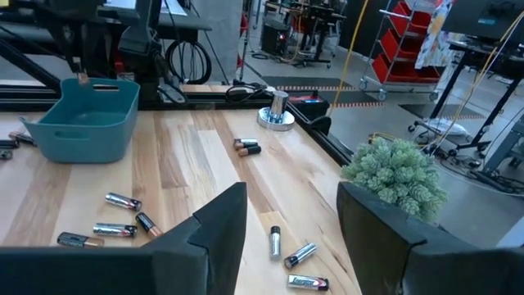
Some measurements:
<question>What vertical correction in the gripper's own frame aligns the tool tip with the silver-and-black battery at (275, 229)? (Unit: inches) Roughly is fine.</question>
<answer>down: 7 inches</answer>
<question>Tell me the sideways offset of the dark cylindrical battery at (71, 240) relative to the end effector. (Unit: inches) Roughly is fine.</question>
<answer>left: 9 inches</answer>
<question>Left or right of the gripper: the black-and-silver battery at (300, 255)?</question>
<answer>right</answer>
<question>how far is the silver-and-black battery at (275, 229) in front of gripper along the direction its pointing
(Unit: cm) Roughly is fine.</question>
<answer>22 centimetres</answer>
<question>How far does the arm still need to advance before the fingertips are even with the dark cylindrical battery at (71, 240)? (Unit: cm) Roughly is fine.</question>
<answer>15 centimetres</answer>
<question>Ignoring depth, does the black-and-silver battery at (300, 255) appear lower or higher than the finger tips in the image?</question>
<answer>lower</answer>
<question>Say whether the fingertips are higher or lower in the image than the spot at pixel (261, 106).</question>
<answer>lower</answer>
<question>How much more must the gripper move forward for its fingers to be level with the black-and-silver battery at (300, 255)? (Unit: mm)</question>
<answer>179 millimetres</answer>
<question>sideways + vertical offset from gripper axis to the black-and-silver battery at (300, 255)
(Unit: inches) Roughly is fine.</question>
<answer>right: 1 inch, down: 8 inches</answer>
